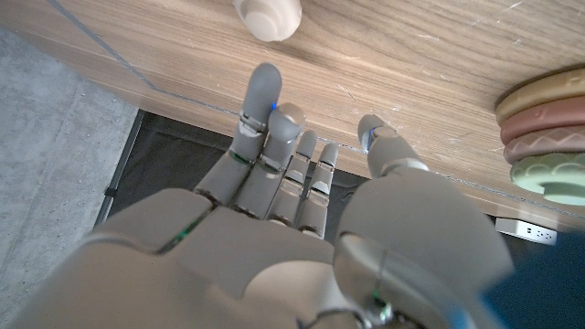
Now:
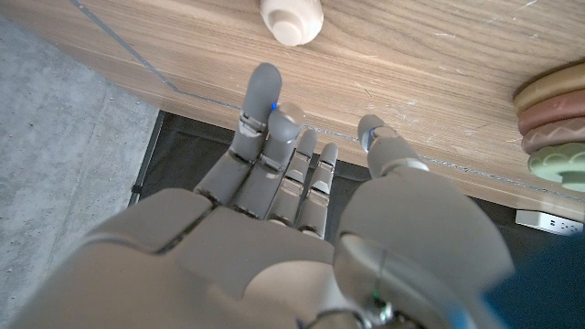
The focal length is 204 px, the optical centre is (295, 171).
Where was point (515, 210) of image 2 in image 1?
[495, 218]
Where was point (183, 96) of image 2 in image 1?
[161, 94]
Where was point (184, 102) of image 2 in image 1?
[163, 101]
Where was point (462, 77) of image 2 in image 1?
[445, 83]
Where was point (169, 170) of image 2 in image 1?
[147, 172]
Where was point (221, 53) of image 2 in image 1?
[197, 49]
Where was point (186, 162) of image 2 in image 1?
[165, 164]
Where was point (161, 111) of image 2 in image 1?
[140, 111]
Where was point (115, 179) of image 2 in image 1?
[86, 181]
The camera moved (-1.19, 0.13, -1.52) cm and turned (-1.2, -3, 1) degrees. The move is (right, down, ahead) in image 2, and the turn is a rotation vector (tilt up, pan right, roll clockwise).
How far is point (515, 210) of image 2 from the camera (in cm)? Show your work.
Match in image 1: (495, 218)
Lens distortion: small
Corrected for the turn = (495, 218) rotated by (1.2, 3, -1) degrees = (517, 212)
Parallax in x = 517 - 515 = 2 px, too small to triangulate
Depth by eye ≈ 70.1 cm
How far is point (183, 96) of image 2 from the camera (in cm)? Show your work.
Match in image 1: (161, 94)
Lens distortion: small
Corrected for the turn = (161, 94) rotated by (1.2, 3, -1) degrees = (174, 94)
Parallax in x = 174 - 183 = -9 px, too small to triangulate
Depth by eye ≈ 48.5 cm
